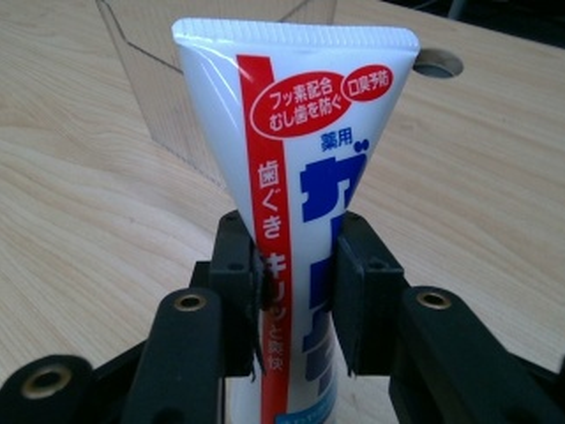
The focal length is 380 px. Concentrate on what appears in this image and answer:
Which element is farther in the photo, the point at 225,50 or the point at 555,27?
the point at 555,27

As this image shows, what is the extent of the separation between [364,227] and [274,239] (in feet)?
0.075

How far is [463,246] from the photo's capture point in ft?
0.788

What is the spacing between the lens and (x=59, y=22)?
39.3 cm

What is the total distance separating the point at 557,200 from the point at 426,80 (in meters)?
0.144

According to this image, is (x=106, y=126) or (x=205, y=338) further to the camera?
(x=106, y=126)

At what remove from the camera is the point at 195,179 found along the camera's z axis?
26.6cm

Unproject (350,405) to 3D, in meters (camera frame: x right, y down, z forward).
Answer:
(0.032, 0.092, 0.184)

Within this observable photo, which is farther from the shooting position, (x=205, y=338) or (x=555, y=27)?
(x=555, y=27)

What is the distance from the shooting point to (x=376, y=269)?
75mm

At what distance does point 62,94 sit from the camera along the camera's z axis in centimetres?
31.9

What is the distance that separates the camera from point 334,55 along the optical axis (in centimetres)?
6.9

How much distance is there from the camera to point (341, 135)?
77mm

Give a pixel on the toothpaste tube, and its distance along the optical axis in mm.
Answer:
[293, 177], 78 mm

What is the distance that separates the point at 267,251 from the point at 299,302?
0.016 meters

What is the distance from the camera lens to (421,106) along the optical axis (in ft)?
1.049

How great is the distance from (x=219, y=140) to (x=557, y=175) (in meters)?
0.286

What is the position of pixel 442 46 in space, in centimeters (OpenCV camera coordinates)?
(15.2, -15.8, 37.6)
